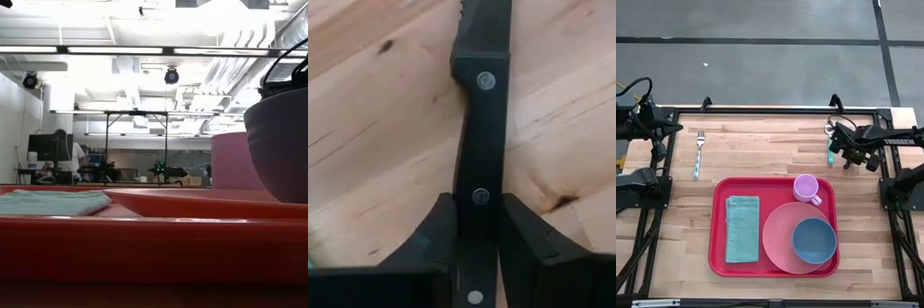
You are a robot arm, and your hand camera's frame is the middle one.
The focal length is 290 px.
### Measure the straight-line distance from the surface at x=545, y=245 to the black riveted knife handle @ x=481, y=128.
4.5 centimetres.

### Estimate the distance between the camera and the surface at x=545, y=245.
6.6 centimetres.

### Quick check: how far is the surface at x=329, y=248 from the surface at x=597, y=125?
11.6 centimetres.

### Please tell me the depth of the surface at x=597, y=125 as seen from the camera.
10.8 centimetres.

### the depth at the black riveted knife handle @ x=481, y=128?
9.8 centimetres.

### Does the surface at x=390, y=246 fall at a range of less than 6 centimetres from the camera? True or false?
False.

